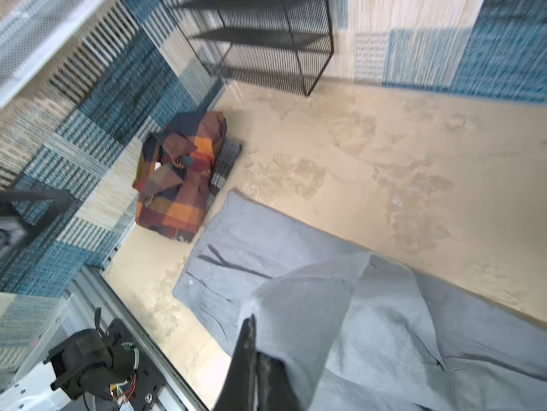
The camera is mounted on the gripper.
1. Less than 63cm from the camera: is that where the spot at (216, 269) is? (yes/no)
Yes.
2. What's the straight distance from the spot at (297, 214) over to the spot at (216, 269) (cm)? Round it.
About 20cm.
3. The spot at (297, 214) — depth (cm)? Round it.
About 49cm.
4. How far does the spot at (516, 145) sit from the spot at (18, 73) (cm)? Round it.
About 85cm.
